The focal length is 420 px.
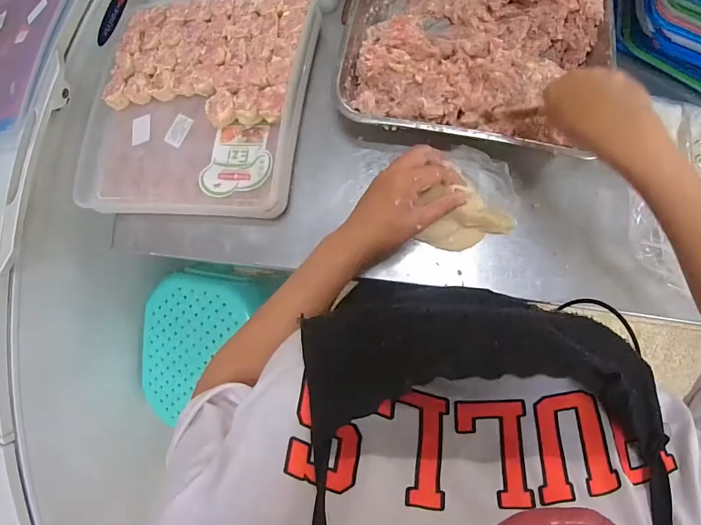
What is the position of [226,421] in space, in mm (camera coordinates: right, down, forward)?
(-89, 105, 267)

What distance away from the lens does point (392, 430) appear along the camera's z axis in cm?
22.1

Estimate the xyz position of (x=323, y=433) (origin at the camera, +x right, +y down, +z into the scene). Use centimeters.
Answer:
(-1.6, 8.9, 20.9)

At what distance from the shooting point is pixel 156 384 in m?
0.797

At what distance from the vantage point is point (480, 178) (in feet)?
1.640

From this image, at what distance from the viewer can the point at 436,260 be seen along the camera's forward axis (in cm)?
50.6

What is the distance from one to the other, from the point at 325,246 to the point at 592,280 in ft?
1.127

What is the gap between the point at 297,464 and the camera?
0.682 ft

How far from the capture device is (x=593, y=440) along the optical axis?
0.193 meters

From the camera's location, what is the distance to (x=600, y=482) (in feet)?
0.559

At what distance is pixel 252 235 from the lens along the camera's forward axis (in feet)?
1.766

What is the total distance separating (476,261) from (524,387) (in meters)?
0.283

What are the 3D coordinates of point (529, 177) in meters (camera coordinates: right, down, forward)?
(0.223, -0.112, 0.497)

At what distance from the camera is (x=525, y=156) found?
0.492 metres
